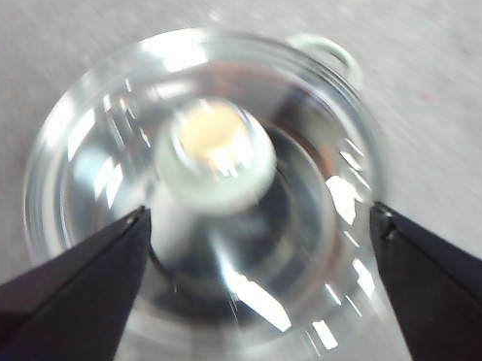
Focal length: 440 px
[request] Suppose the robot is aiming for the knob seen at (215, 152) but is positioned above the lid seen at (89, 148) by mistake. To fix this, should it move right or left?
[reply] right
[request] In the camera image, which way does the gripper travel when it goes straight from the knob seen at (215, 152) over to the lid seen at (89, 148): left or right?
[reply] left
